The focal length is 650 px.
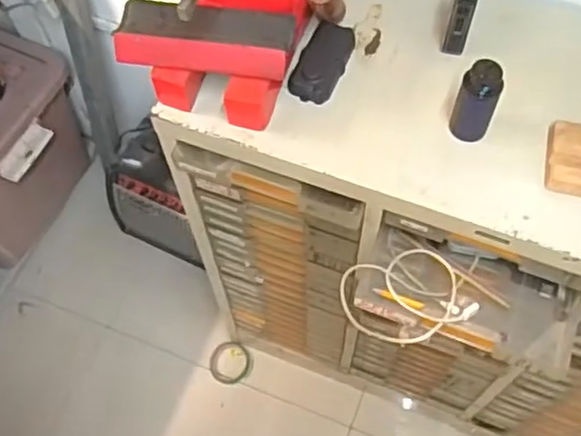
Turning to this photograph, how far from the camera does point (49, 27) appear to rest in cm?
135.5

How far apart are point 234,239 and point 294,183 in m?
0.27

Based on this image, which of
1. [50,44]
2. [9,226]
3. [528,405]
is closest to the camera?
[528,405]

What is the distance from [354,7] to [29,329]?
114.2 cm

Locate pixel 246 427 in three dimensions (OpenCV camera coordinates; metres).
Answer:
(-0.094, 0.452, 1.441)

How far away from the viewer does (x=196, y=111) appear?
743 millimetres

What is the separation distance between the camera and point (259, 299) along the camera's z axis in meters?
1.19

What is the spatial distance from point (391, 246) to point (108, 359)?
3.113ft

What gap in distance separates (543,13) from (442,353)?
53.7cm

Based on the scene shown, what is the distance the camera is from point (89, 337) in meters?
1.54

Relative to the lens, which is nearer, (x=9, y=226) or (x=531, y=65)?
(x=531, y=65)

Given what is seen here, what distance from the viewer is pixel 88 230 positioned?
5.554 ft

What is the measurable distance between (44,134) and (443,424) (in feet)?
3.52

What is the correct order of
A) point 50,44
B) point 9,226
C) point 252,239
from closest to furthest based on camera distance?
point 252,239
point 50,44
point 9,226

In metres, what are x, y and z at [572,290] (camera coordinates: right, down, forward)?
(0.316, 0.081, 0.725)

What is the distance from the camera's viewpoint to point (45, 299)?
5.392ft

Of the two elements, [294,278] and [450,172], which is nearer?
[450,172]

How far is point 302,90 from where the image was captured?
2.419 ft

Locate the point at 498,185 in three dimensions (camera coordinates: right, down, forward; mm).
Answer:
(223, -35, 692)

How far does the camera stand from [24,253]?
162.8 centimetres

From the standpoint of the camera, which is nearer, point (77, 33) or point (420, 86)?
point (420, 86)

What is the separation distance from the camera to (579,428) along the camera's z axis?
1.10 metres

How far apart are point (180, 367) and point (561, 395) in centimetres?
82.8
